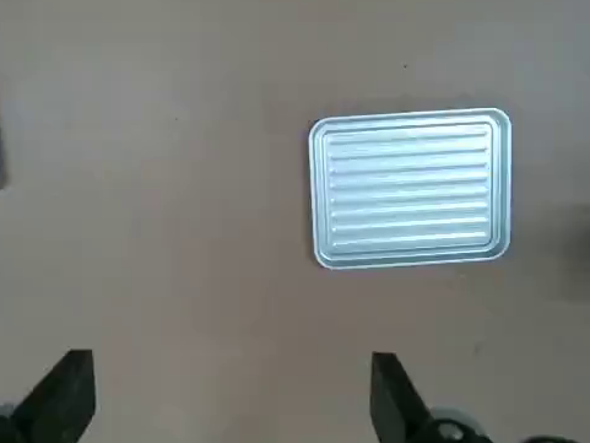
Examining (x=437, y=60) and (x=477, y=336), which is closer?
(x=437, y=60)

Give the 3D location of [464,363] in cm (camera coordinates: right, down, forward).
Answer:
(23.5, 19.8, 68.5)

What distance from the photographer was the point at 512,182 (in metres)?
0.643

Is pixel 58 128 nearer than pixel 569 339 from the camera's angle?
Yes

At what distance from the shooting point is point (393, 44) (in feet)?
1.974

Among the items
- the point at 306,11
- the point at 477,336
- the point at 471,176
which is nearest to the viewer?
the point at 306,11

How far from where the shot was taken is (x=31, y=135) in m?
0.593

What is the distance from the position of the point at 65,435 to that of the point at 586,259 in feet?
2.334

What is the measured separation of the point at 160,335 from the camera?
25.67 inches

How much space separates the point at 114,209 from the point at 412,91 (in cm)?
41.8

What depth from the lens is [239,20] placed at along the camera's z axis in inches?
23.00

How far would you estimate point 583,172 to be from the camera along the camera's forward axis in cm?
64.7

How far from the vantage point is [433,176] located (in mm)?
633

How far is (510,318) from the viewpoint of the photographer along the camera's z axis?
2.222 feet

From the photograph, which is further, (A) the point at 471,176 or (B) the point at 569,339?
(B) the point at 569,339

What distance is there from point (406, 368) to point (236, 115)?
419 mm

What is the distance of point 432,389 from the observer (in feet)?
2.263

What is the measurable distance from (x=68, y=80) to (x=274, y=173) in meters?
0.291

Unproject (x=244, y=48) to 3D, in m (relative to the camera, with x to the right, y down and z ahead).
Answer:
(-0.064, -0.219, 0.591)

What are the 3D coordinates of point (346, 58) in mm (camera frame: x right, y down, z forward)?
(65, -207, 601)

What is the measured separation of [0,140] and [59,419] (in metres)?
0.599

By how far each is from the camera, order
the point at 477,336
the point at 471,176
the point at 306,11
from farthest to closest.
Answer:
the point at 477,336, the point at 471,176, the point at 306,11

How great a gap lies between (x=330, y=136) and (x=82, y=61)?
330 mm
